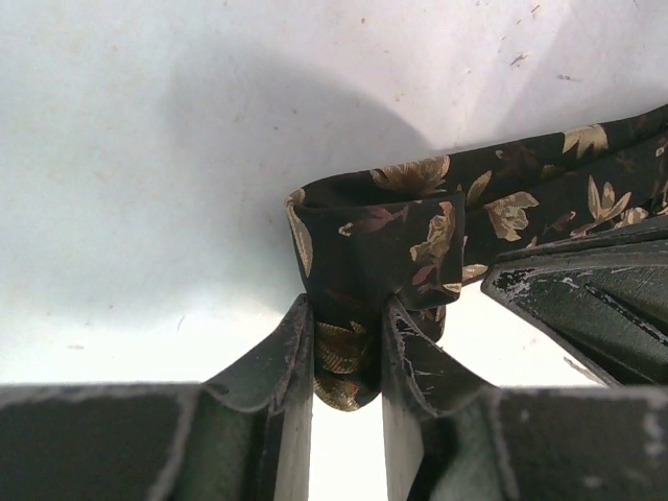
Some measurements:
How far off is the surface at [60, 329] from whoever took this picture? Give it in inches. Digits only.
5.3
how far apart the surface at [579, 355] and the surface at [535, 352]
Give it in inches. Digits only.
4.1
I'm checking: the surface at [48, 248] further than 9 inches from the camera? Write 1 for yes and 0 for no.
0
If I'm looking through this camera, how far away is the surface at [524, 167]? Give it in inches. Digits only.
7.4
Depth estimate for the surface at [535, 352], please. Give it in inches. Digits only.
9.7
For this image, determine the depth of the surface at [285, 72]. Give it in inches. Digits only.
5.5
